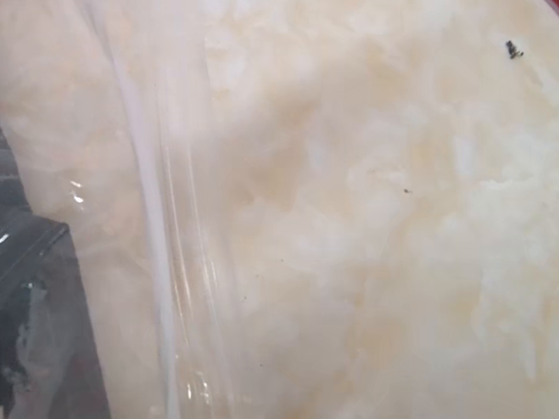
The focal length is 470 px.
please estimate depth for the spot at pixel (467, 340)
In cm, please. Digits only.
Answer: 23.6
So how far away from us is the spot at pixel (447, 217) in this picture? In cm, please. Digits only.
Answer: 25.9
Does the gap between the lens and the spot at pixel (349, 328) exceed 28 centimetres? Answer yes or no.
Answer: no
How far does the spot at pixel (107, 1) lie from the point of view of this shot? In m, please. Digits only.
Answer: 0.235
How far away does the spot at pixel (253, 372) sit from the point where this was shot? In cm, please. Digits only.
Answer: 19.3
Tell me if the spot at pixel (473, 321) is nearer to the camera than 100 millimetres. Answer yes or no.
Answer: no
